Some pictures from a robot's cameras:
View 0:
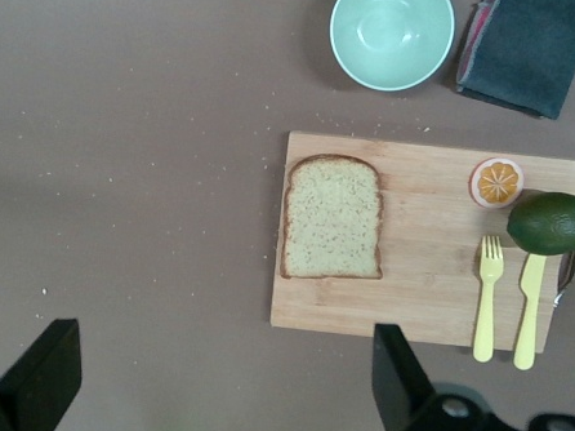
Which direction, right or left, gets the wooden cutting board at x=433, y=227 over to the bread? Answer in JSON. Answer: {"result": "left"}
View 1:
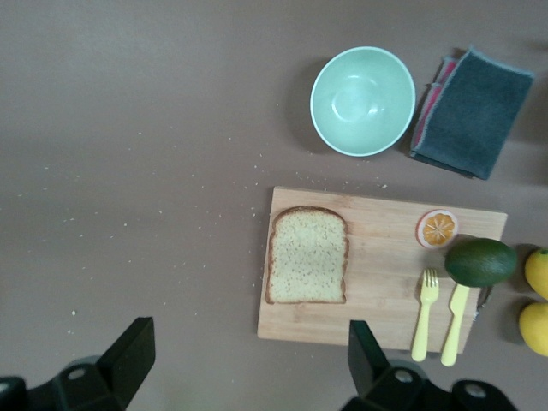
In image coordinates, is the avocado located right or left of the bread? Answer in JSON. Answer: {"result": "right"}
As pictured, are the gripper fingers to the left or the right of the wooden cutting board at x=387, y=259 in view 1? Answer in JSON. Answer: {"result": "left"}
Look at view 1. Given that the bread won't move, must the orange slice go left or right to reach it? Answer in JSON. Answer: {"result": "left"}
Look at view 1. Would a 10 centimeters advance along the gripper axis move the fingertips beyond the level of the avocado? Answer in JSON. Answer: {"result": false}
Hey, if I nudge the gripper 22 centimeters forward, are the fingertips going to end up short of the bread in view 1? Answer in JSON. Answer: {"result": true}
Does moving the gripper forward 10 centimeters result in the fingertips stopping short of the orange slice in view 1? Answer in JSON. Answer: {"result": true}
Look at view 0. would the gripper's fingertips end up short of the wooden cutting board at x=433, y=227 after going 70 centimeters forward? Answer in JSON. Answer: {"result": false}
